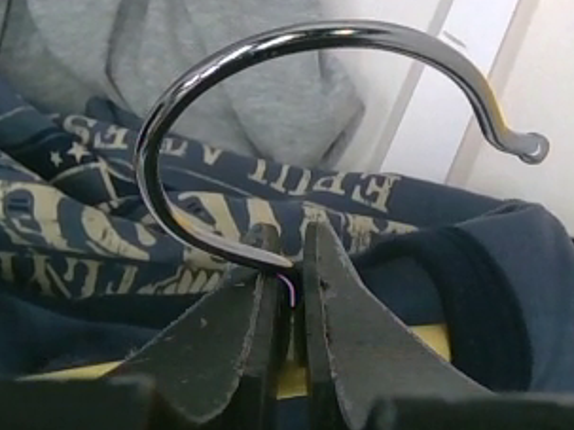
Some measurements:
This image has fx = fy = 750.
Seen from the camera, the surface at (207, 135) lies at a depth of 32.7 cm.
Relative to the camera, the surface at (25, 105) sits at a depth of 30.6 cm.
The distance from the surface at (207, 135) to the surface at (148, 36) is 5.0 cm.
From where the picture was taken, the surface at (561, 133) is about 35.0 cm away.
